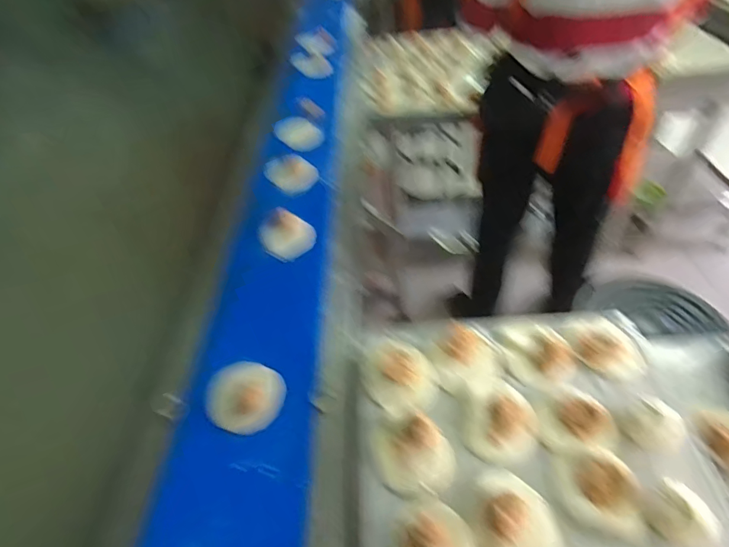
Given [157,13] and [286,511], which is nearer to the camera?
[286,511]

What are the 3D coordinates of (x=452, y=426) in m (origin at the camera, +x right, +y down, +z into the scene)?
(0.111, 0.194, 0.568)

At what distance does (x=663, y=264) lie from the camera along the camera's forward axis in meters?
1.87

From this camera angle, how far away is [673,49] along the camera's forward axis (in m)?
1.28

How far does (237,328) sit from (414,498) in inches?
21.37

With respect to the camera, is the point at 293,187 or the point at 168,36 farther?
the point at 168,36

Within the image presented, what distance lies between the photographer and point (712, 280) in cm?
184.3

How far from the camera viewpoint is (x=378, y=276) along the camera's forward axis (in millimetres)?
1676

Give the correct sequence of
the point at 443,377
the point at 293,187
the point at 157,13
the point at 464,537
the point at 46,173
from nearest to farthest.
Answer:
1. the point at 464,537
2. the point at 443,377
3. the point at 46,173
4. the point at 293,187
5. the point at 157,13

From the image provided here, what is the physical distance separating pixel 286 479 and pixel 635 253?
1813 millimetres

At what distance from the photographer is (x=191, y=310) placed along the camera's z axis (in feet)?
2.88

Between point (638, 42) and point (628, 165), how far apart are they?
427 millimetres

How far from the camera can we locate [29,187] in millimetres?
756

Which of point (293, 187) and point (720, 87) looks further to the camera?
point (720, 87)

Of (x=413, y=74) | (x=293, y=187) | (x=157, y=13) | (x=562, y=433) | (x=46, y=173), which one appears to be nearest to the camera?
(x=562, y=433)

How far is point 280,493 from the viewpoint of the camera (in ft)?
1.90

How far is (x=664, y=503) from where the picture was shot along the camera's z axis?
48.0cm

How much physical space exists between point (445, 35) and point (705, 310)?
5.139 ft

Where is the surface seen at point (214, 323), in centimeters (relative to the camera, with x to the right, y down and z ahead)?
(-30.2, 10.1, 90.3)

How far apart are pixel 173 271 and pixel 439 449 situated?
61.7 cm

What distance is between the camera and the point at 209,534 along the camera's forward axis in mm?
527

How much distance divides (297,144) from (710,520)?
1.00 m

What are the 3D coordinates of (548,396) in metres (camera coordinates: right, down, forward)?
(0.241, 0.161, 0.587)
